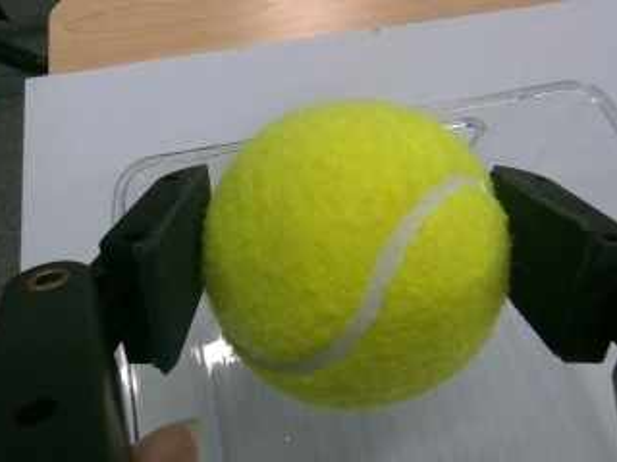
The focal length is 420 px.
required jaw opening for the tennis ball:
6.6 centimetres
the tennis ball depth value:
7.6 centimetres
